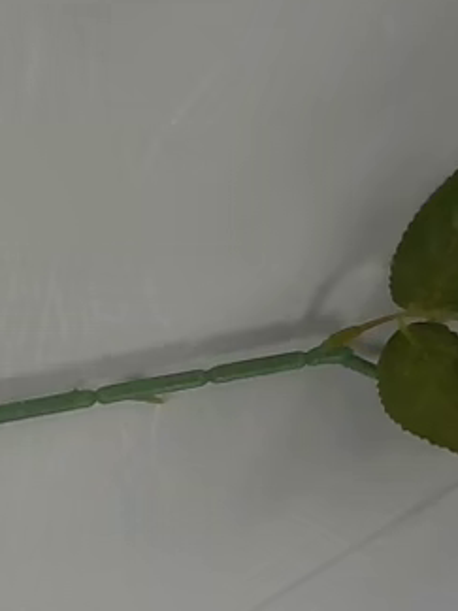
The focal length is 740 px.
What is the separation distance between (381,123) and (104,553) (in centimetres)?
16.2

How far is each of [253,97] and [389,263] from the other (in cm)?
6.5

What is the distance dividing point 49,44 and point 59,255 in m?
0.053

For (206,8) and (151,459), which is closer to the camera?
(206,8)

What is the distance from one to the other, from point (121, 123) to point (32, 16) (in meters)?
0.032

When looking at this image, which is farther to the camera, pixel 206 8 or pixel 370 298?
pixel 370 298

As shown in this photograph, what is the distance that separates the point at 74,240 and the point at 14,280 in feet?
0.065

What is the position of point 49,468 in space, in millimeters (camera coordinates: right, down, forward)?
(-56, 51, 227)

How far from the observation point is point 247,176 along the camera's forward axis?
0.204 metres

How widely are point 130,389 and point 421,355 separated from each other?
0.084 meters

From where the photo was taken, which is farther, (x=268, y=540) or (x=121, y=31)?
(x=268, y=540)

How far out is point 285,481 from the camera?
0.251m

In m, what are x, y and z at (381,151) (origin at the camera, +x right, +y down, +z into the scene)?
(0.042, -0.042, 0.211)

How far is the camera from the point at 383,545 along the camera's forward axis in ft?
0.902

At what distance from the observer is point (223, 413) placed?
23.4 cm

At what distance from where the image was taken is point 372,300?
0.230m

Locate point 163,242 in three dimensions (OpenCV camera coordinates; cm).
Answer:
(-1.8, -1.7, 20.6)

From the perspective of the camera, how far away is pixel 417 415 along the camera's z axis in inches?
7.55

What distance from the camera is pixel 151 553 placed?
250 mm

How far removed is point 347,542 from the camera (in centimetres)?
27.0

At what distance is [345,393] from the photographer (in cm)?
24.2
